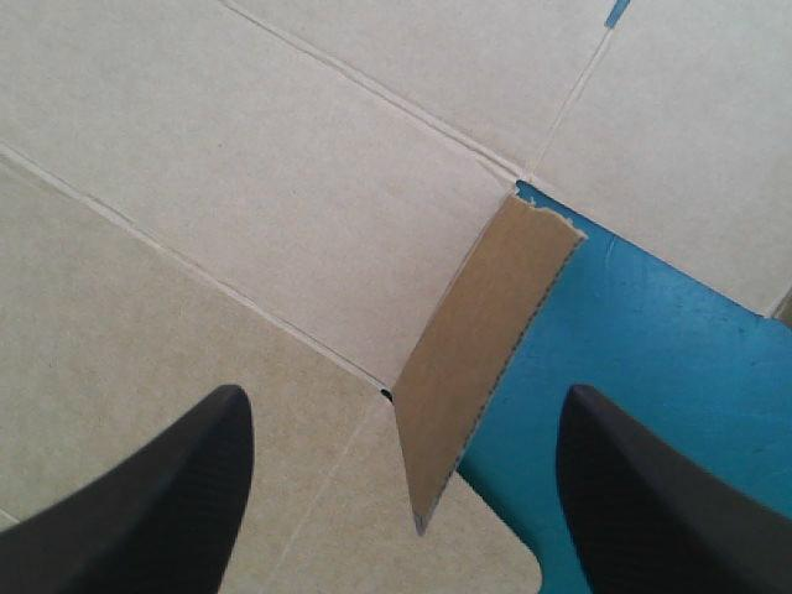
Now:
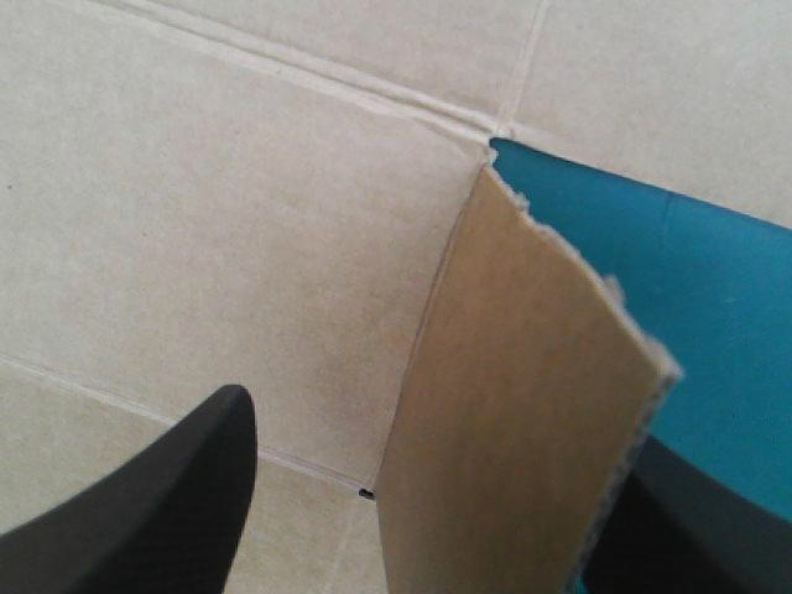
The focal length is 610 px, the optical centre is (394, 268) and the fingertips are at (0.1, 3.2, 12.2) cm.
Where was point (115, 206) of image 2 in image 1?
[282, 171]
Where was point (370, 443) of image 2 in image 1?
[397, 358]
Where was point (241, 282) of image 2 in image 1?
[344, 234]
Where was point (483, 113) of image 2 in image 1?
[516, 165]
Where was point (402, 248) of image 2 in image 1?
[450, 233]
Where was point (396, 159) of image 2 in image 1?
[460, 180]
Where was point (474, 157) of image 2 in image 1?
[505, 189]
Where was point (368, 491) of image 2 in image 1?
[387, 391]
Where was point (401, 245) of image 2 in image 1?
[449, 231]
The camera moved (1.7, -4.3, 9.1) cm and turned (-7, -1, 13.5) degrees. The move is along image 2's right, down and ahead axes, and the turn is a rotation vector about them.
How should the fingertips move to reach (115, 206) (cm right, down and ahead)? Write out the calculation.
Match in image 1: (282, 171)
Lens distortion: small
Without the rotation = (282, 171) rotated by (7, 1, -13.5) degrees = (261, 122)
Parallax in x = 261 - 115 = 146 px
Pixels from centre = 261 - 394 = -133 px
Depth = (focal length * move right - pixels from centre * move ahead) / parallax = (610 * 1.7 - (-133) * 9.1) / 146 = (1037 - (-1210.3)) / 146 = 2247.3 / 146 = 15.4 cm
Right of the camera = (x - centre x) * depth / focal length = (115 - 394) * 15.4 / 610 = -7.0 cm
Down from the camera = (y - centre y) * depth / focal length = (206 - 268) * 15.4 / 610 = -1.6 cm
From the fingertips = (right, down, depth) - fingertips = (-7.0, -1.6, 15.4) - (0.1, 3.2, 12.2) = (-7.1, -4.8, 3.2) cm
Would closing now pinch that exact spot? no
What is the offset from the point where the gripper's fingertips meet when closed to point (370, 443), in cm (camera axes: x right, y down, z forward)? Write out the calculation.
Match in image 1: (397, 358)
Lens distortion: small
Without the rotation = (397, 358) rotated by (7, 1, -13.5) degrees = (420, 279)
Parallax in y = 279 - 443 = -164 px
Pixels from centre = 279 - 268 = 11 px
Depth = (focal length * move down - pixels from centre * move ahead) / parallax = (610 * (-4.3) - 11 * 9.1) / (-164) = (-2623 - 100.1) / (-164) = -2723.1 / (-164) = 16.6 cm
Right of the camera = (x - centre x) * depth / focal length = (370 - 394) * 16.6 / 610 = -0.7 cm
Down from the camera = (y - centre y) * depth / focal length = (443 - 268) * 16.6 / 610 = 4.8 cm
From the fingertips = (right, down, depth) - fingertips = (-0.7, 4.8, 16.6) - (0.1, 3.2, 12.2) = (-0.8, 1.6, 4.4) cm
Would closing now pinch that exact spot? no
